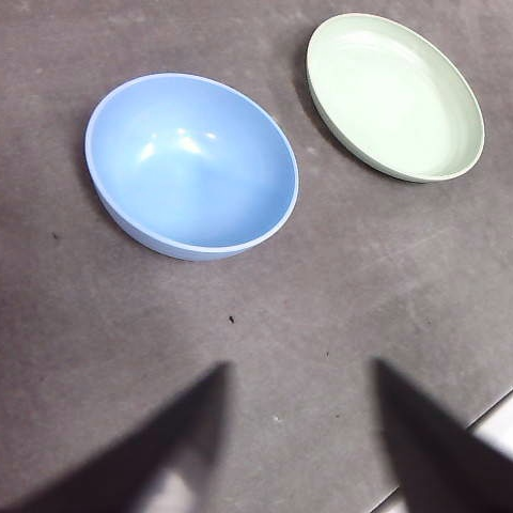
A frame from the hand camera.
Along the gripper's pointing direction, how far is the fingertip plane from the plate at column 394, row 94? A rough figure will do. Say it as you would aloud. Answer: Four hundred twenty-seven millimetres.
Along the gripper's pointing direction, how far is the fingertip plane from the bowl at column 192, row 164? A rough figure will do. Say it as you would aloud. Answer: Two hundred fifty-eight millimetres.
Move the end effector until it points at the plate — how far in each direction, sideways and vertical? A rough figure will do. Say it as you would aloud. Answer: Ninety-four millimetres to the right / fifty-two millimetres up.
How much do the fingers need to go left or right to get in line with the bowl? A rough figure will do. Say it as you would aloud. Answer: Eighty-three millimetres to the left.
